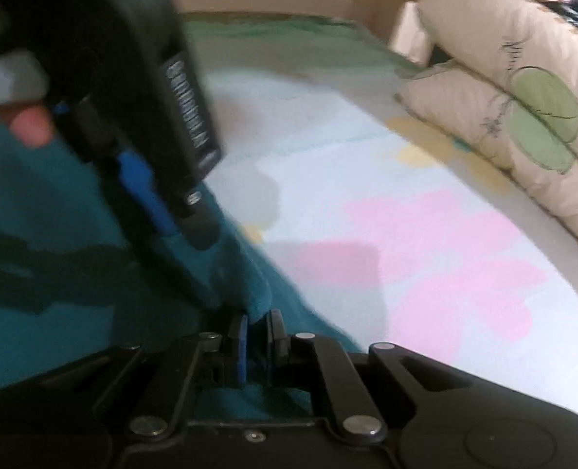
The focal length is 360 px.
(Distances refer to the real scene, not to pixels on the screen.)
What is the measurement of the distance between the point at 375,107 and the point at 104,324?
1.914 feet

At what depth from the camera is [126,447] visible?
4.8 centimetres

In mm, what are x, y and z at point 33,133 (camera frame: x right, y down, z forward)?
(-130, -53, 148)

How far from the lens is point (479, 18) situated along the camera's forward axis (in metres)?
0.452

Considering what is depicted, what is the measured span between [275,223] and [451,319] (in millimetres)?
182

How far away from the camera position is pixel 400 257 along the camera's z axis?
334 mm

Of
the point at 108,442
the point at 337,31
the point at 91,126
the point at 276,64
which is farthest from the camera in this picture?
the point at 337,31

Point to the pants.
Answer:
(248,277)

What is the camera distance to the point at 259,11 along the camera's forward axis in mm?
796

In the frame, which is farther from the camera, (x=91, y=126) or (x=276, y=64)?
(x=276, y=64)

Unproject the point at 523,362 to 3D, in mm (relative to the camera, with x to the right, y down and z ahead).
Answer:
(216, 113, 265)

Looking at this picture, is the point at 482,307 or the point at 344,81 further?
the point at 344,81

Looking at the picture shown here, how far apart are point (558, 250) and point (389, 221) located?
285 millimetres

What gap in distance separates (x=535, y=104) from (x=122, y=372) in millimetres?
589

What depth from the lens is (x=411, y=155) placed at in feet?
1.666

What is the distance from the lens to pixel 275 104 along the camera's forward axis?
0.539 metres

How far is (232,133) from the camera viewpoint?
44.4 cm

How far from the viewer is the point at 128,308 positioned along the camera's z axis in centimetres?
20.1
